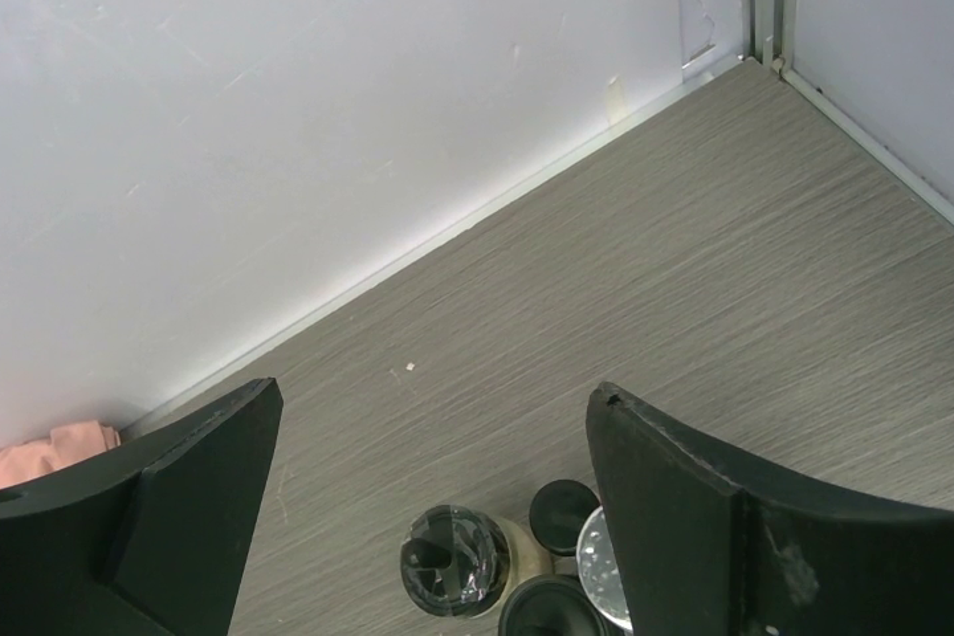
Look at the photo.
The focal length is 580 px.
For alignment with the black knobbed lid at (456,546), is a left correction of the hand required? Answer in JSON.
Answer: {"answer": false}
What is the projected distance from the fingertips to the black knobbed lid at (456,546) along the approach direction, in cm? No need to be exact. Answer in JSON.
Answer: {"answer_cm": 3}
